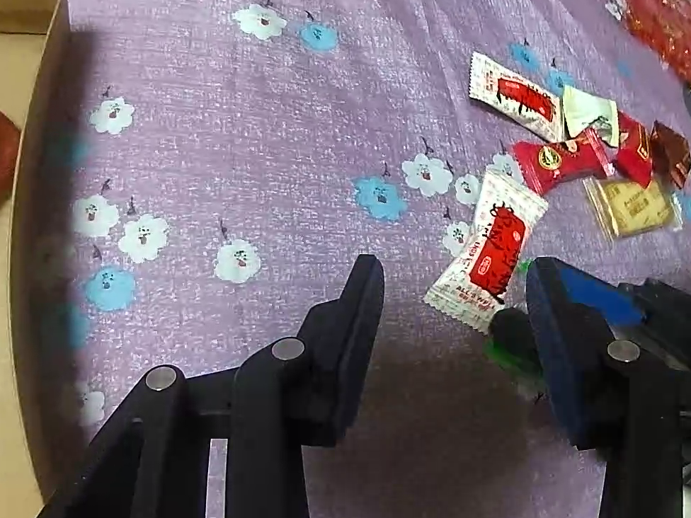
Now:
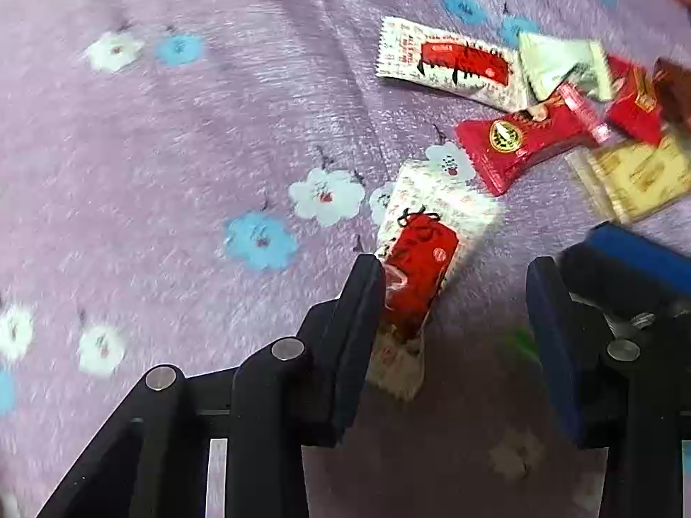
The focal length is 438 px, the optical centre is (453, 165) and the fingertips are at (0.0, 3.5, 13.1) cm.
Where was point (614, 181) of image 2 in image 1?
[614, 205]
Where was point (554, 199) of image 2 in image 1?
[572, 209]
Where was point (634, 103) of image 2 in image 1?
[635, 152]
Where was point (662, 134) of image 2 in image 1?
[650, 178]
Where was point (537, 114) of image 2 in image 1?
[571, 147]
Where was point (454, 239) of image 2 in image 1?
[523, 226]
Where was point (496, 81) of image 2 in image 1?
[545, 117]
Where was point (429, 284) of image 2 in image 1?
[511, 257]
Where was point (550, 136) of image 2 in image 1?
[577, 164]
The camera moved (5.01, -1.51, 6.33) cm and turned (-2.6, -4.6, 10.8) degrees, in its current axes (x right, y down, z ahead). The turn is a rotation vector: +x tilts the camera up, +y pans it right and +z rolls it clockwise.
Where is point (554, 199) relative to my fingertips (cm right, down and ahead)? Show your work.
Match in image 1: (572, 209)
Lens distortion: small
Without the rotation = (572, 209) rotated by (2.6, 4.6, -10.8) degrees = (615, 163)
Disparity in x = 615 - 554 = 61 px
Pixels from centre = 615 - 453 = 162 px
Depth = (focal length * move right - pixels from centre * move ahead) / disparity = (438 * 5.01 - 162 * 6.33) / 61 = (2194.38 - 1025.46) / 61 = 1168.92 / 61 = 19.2 cm
Right of the camera = (x - centre x) * depth / focal length = (554 - 453) * 19.2 / 438 = 4.4 cm
Down from the camera = (y - centre y) * depth / focal length = (199 - 165) * 19.2 / 438 = 1.5 cm
Offset = (right, down, depth) - fingertips = (4.4, 1.5, 19.2) - (0.0, 3.5, 13.1) = (4.4, -2.0, 6.1) cm
Would the fingertips close on that exact spot? no
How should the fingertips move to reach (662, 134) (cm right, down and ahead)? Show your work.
Match in image 1: (650, 178)
Lens distortion: too large to triangulate
Estimated depth ≈ 21.3 cm
Right of the camera ≈ 11.1 cm
Down from the camera ≈ -1.7 cm
Offset = (right, down, depth) - fingertips = (11.1, -1.7, 21.3) - (0.0, 3.5, 13.1) = (11.1, -5.2, 8.2) cm
Would the fingertips close on that exact spot? no
